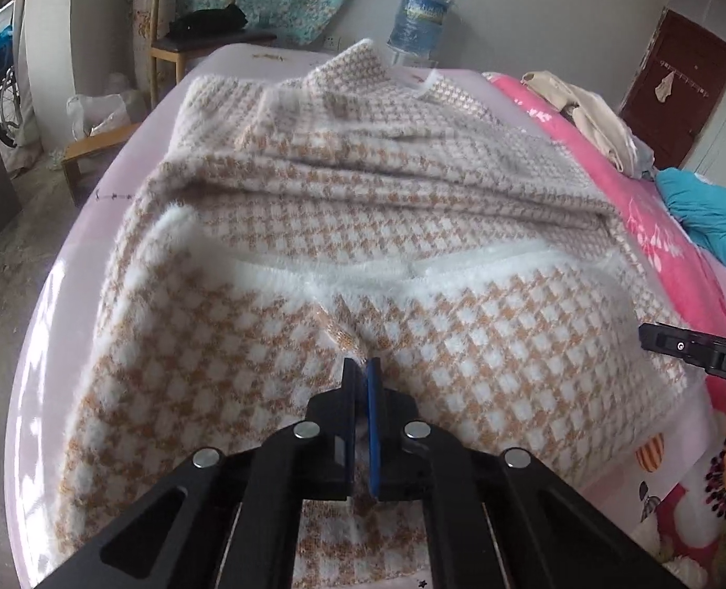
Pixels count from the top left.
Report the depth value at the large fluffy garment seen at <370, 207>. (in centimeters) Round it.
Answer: Roughly 20 centimeters.
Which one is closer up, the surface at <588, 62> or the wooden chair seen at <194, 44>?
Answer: The wooden chair seen at <194, 44>.
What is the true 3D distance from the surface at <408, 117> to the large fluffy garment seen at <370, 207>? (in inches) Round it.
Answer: Roughly 6 inches.
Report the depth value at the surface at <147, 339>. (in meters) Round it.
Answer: Roughly 0.10 meters.
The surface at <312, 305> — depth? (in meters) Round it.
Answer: Roughly 0.14 meters.
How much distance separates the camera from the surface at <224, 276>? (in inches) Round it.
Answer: Roughly 5 inches.
